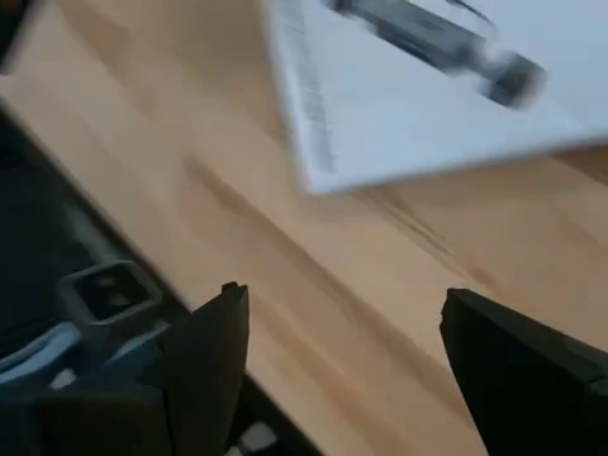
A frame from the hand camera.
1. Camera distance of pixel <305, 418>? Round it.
9 in
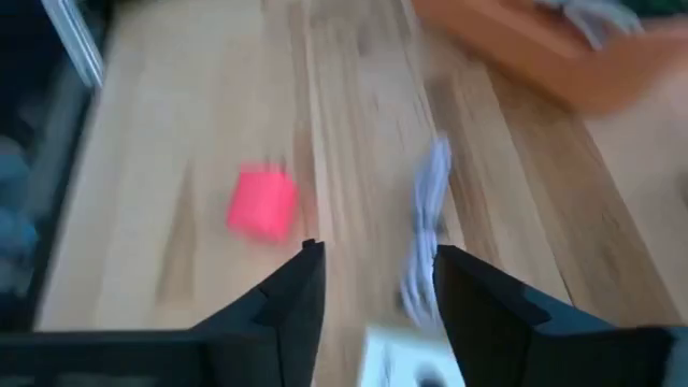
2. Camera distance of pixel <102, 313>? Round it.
9 in
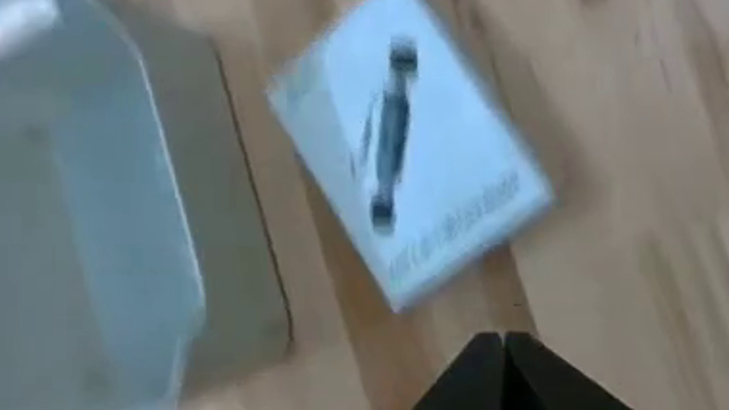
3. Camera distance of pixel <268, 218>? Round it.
13 in
